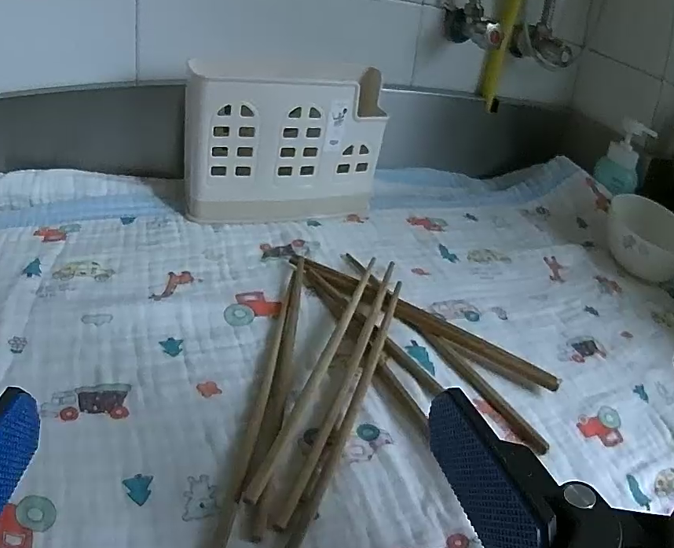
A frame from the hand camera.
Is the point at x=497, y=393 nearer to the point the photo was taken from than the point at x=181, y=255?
yes

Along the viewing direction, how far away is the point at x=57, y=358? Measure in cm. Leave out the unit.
27.2

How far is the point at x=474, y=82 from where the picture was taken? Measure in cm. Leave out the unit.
61.1

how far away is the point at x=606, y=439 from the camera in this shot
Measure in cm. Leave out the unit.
29.9

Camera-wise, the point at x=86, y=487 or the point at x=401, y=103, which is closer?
point at x=86, y=487

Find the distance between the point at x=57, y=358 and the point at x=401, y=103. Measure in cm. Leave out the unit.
46.5

